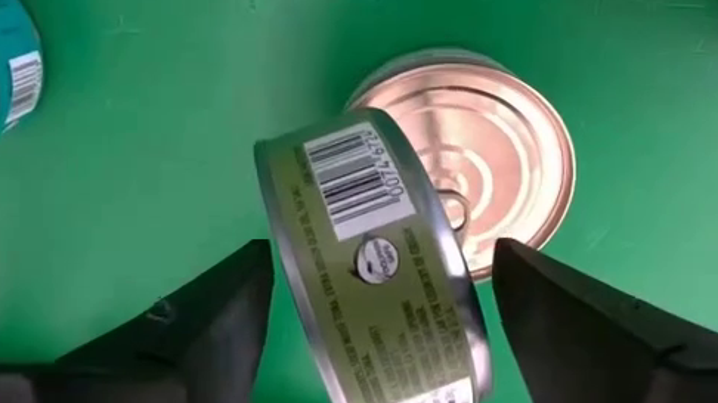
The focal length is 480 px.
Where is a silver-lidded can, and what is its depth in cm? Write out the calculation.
Position in the image: (365, 236)
Edge pixels: (296, 302), (459, 244)
Apparent size = √((459 − 296)² + (302 − 244)²) = 173 px
Actual size ≈ 3.4 cm
Distance = focal length × actual size ÷ apparent size = 480 × 3.4 ÷ 173 = 9.4 cm
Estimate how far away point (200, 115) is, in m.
0.208
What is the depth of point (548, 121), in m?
0.155
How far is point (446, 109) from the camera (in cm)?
15.6
